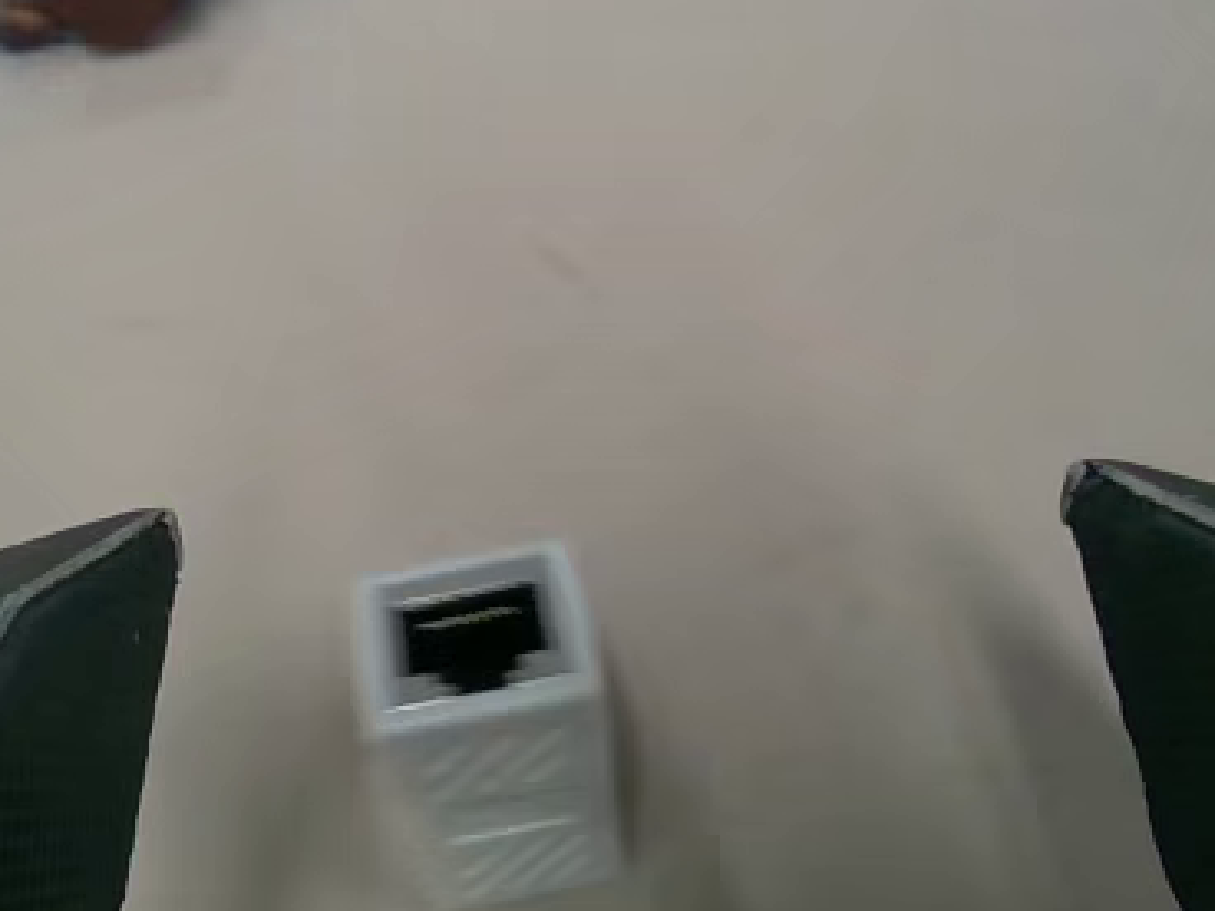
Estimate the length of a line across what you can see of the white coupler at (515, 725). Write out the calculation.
True size ≈ 2.0 cm
Opposite edges: (379, 751), (612, 707)
Size in the image = √((612 − 379)² + (751 − 707)²) = 237 px
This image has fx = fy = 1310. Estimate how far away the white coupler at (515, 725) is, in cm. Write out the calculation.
Depth = focal length × true size / size in the image = 1310 × 2.0 / 237 = 11.1 cm
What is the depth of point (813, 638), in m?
0.14
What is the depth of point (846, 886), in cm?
12.0
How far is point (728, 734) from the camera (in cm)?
13.3
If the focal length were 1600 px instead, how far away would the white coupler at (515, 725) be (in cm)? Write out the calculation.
Depth = focal length × true size / size in the image = 1600 × 2.0 / 237 = 13.5 cm
